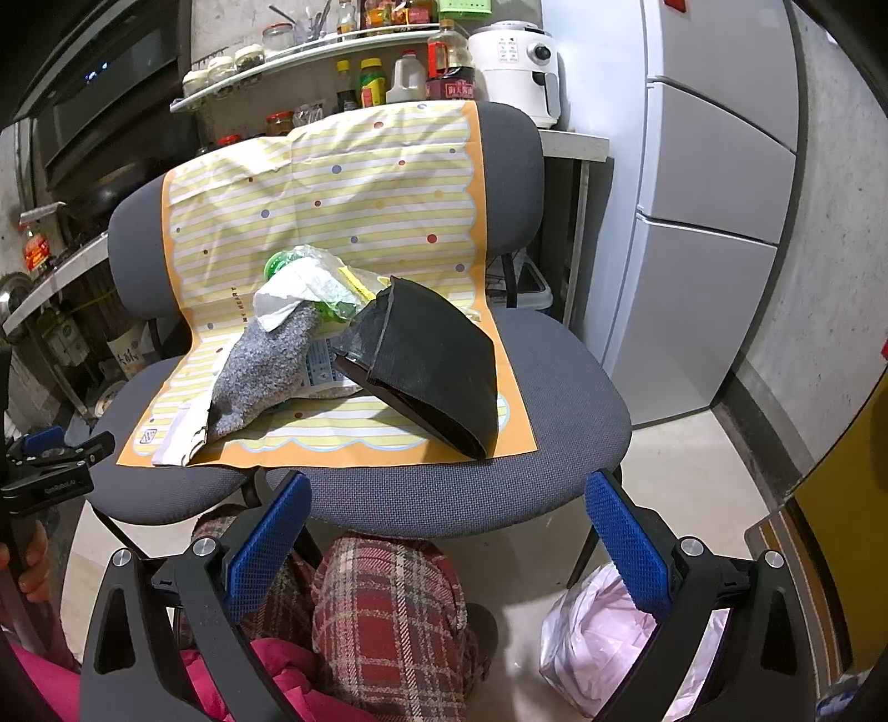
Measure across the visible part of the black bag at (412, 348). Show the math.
Physical size ≈ 16.9 cm
Edge pixels: (359, 312), (497, 407)
Apparent size = √((497 - 359)² + (407 - 312)²) = 168 px
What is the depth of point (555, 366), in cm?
42.0
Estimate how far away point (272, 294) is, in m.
0.309
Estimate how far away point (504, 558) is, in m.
0.671
